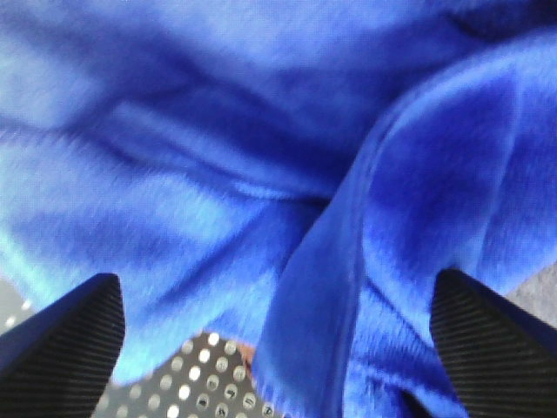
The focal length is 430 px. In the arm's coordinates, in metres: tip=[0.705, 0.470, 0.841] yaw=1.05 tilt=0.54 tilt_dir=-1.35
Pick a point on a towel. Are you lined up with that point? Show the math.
Towel: at (262, 157)
Going straight down, the gripper lands at: (276, 303)
Gap right in the picture: about -0.022 m
Gap up in the picture: about 0.017 m
Picture right, in the arm's axes = (cos(yaw), sin(yaw)) = (cos(1.05), sin(1.05)) = (0.498, 0.867)
Picture up, in the arm's axes = (-sin(yaw), cos(yaw)) = (-0.867, 0.498)
Move = gap right * picture right + gap up * picture up = -0.022 * (0.498, 0.867) + 0.017 * (-0.867, 0.498) = (-0.026, -0.011) m
Target = tip + move = (0.705, 0.470) + (-0.026, -0.011) = (0.679, 0.459) m
Length of the move = sqrt((-0.026)^2 + (-0.011)^2) = 0.028 m
Lined up (within 0.02 m)? 0.028 >= 0.02, so no
